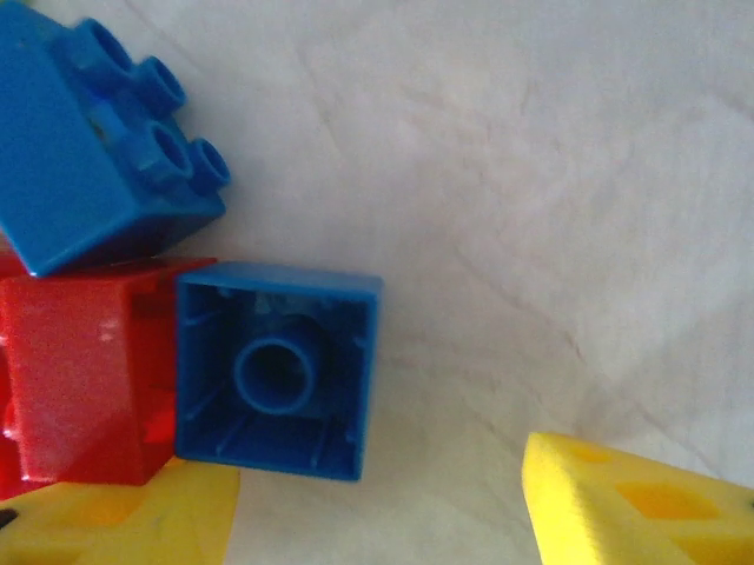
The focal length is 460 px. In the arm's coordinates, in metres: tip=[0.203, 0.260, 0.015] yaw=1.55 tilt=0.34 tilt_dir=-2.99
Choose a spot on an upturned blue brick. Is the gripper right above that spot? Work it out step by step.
Upturned blue brick: at (277, 371)
Going straight down, the gripper lands at: (380, 446)
Error right in the picture ≈ -0.018 m
Error up in the picture ≈ 0.021 m
Picture right, in the arm's axes = (cos(yaw), sin(yaw)) = (cos(1.55), sin(1.55)) = (0.021, 1.000)
Picture up, in the arm's axes = (-sin(yaw), cos(yaw)) = (-1.000, 0.021)
Move = error right × picture right + error up × picture up = -0.018 × (0.021, 1.000) + 0.021 × (-1.000, 0.021) = (-0.021, -0.018) m
Goal = tip + move = (0.203, 0.260) + (-0.021, -0.018) = (0.182, 0.242) m
Distance to move = √((-0.021)² + (-0.018)²) = 0.028 m
Lined up (within 0.02 m)? 0.028 ≥ 0.02, so no
